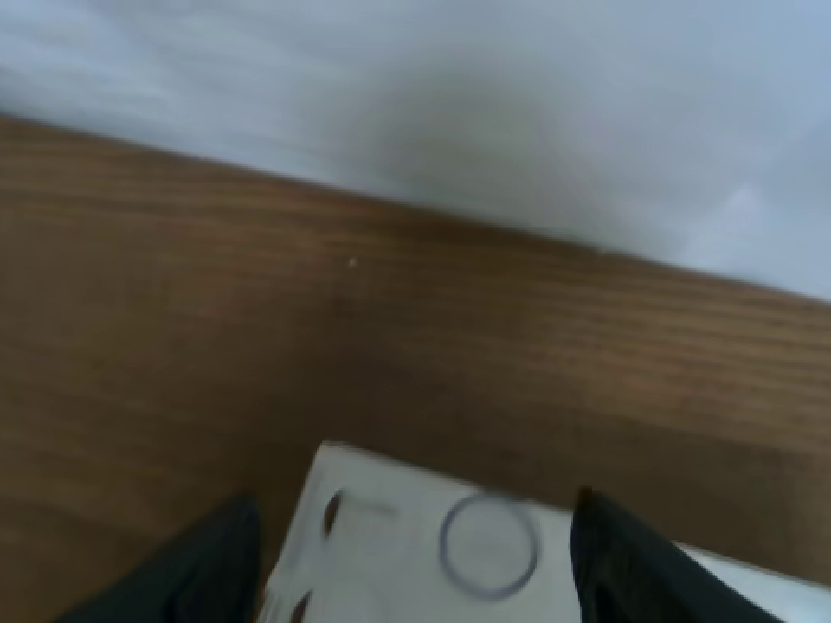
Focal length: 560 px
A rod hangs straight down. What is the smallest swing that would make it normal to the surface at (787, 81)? 88°
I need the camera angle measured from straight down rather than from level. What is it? 25°
